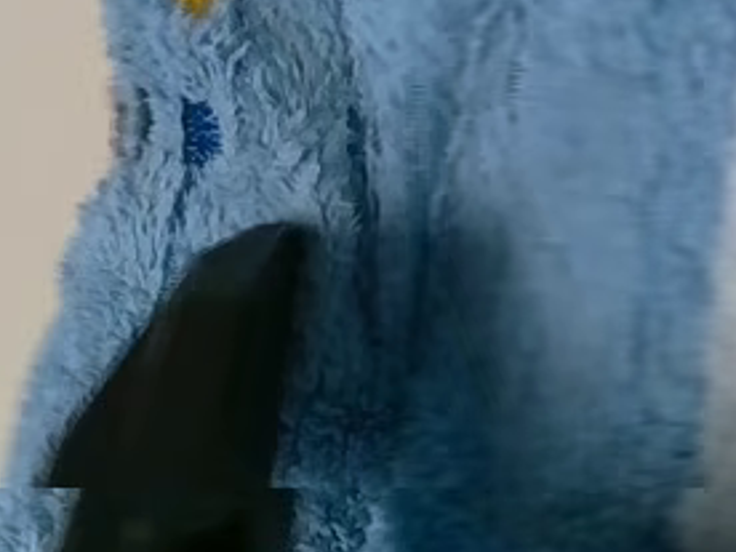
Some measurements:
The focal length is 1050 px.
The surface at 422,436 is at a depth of 0.122 metres.
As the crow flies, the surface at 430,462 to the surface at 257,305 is 0.033 metres.
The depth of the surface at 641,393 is 0.104 metres.
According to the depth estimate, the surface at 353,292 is 0.124 metres from the camera.
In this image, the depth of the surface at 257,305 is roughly 0.100 metres.
